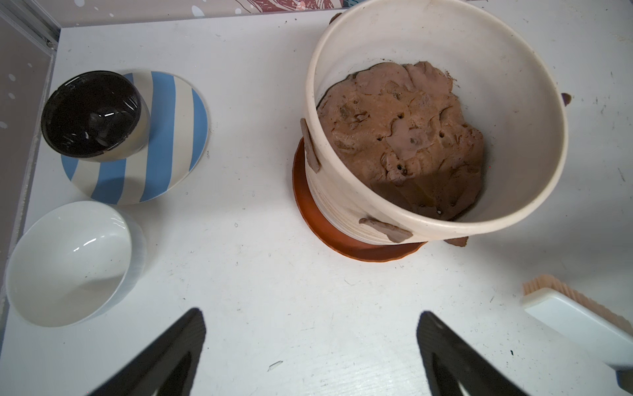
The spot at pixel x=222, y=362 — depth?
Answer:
26.4 cm
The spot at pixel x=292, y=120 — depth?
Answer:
35.3 cm
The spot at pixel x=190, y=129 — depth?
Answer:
33.4 cm
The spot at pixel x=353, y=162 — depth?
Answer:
21.2 cm
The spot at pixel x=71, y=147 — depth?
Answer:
26.9 cm
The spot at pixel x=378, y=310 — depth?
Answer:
28.7 cm
